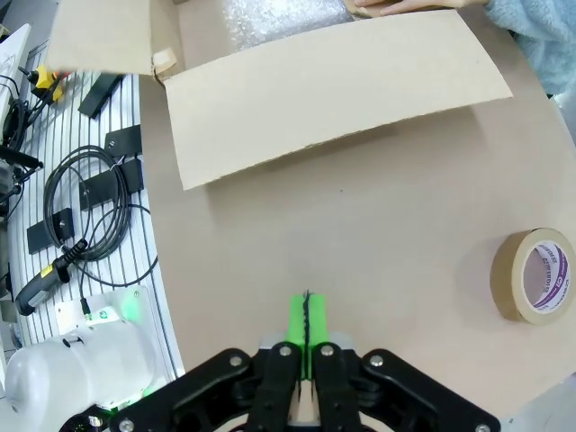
Q: I want to know how far point (279,357) is from the camera. I need it in inches.
A: 4.1 inches, roughly.
Q: Kindly provide the distance between point (508,303) and point (177,329). I need it in inches.
A: About 15.2 inches, straight-line.
Q: Is the camera closer to point (177,329) than to point (235,379)?
A: no
